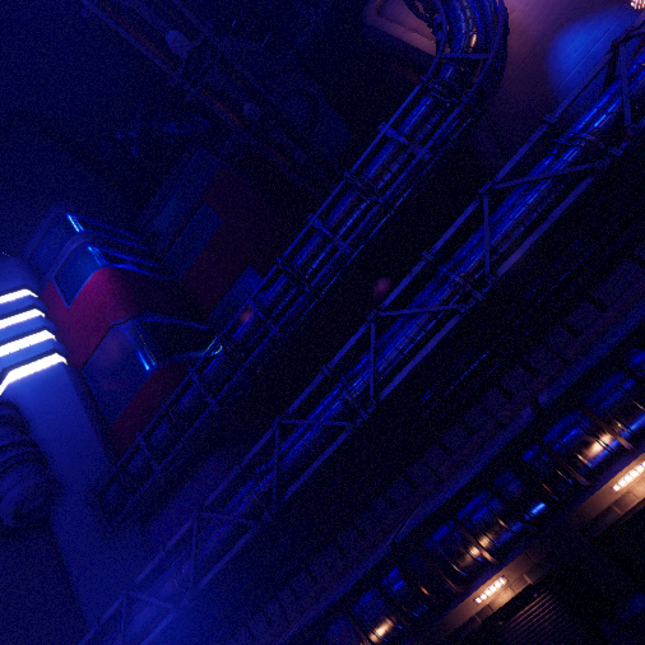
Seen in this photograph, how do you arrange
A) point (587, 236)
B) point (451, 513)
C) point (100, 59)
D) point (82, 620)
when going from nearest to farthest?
point (587, 236), point (451, 513), point (82, 620), point (100, 59)

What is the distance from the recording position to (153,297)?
31.0 metres

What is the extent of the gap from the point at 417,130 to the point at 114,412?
2481 cm

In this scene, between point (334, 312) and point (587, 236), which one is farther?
point (334, 312)

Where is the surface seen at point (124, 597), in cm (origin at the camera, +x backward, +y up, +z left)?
(-1663, -1102, 801)

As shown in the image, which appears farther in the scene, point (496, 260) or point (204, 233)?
point (204, 233)

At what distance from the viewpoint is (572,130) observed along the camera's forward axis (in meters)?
12.4

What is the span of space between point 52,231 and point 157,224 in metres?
8.96

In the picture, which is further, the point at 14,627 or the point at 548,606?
the point at 14,627

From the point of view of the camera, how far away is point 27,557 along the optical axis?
69.2ft

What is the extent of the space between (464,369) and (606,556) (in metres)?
5.95

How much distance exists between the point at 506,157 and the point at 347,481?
61.2 feet

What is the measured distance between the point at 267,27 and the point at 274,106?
134 feet

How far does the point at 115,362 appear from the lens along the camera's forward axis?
27424 mm

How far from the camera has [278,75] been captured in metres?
34.2

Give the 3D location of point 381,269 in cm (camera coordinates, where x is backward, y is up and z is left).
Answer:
(-3978, 522, -570)

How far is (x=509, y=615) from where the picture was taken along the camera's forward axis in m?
12.6

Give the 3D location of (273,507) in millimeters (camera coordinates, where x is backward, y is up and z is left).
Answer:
(-13952, -6195, 1676)

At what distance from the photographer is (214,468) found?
70.9 ft

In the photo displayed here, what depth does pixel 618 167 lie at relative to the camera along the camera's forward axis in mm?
12293

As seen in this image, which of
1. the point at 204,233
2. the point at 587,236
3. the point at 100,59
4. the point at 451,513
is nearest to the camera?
the point at 587,236

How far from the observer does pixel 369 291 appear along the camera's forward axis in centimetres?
3202

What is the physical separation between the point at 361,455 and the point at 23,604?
1826cm
